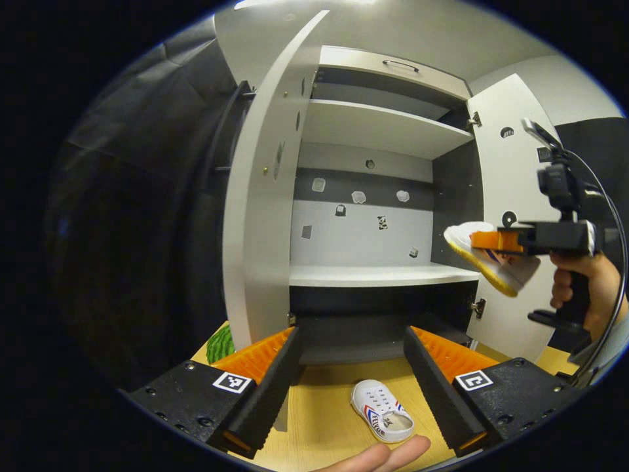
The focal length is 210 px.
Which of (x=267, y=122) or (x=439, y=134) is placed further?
(x=439, y=134)

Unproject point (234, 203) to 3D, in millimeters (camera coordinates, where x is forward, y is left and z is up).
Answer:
(122, 50, 22)

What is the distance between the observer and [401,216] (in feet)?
2.324

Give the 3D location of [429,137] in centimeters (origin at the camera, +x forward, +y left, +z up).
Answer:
(51.0, -34.1, 35.2)

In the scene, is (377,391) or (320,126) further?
(320,126)

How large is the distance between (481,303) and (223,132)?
1264 mm

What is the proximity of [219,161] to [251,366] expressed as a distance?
1005mm

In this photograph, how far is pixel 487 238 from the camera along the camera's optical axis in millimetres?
192

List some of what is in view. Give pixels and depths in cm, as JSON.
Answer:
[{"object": "pale cabinet", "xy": [364, 131], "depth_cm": 56.1}]

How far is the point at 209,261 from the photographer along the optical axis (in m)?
0.855

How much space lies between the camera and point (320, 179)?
27.71 inches

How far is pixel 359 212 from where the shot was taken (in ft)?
2.328

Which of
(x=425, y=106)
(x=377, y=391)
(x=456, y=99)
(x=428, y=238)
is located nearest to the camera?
(x=377, y=391)

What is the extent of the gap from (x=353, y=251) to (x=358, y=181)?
28.3 centimetres

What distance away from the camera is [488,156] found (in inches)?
14.33

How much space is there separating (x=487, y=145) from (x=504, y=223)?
0.252 metres

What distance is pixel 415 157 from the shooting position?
0.688 meters

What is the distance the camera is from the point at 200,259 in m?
0.790
